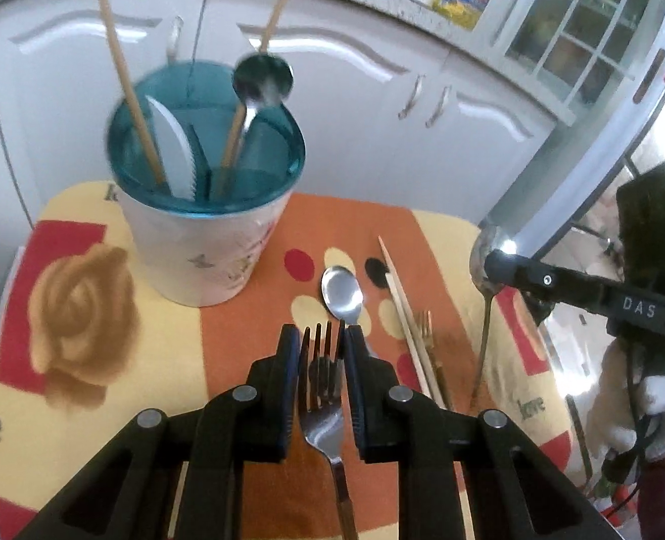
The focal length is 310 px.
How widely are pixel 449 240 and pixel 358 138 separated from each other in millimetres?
322

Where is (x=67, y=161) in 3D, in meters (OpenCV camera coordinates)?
(-0.549, -0.223, 0.442)

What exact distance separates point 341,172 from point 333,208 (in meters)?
0.35

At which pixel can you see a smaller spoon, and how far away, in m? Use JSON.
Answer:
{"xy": [342, 293], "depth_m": 0.259}

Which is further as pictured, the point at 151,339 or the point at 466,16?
the point at 466,16

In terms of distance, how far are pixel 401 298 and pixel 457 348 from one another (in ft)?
0.26

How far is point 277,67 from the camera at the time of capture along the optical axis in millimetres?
165

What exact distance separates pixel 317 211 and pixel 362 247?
6.3 centimetres

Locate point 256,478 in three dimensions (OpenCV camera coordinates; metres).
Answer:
(-0.047, 0.134, 0.164)

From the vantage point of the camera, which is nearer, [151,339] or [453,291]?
[151,339]

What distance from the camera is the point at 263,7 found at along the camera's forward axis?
1.125ft

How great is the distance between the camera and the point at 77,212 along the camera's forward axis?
223 mm

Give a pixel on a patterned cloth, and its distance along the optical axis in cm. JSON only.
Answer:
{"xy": [256, 320], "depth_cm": 23.5}

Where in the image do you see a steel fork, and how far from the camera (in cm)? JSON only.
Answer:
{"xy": [324, 416], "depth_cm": 12.5}

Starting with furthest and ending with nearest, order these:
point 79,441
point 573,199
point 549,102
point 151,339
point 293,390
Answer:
1. point 573,199
2. point 549,102
3. point 151,339
4. point 79,441
5. point 293,390

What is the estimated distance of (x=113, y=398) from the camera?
0.514ft

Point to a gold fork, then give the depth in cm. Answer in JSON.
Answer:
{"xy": [428, 336], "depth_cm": 28.3}

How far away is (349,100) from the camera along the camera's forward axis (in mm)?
522

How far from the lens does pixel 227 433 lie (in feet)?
0.21

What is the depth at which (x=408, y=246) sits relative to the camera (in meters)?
0.35

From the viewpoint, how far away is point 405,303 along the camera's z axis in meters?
0.29

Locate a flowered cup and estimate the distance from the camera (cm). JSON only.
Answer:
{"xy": [203, 240], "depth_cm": 14.9}
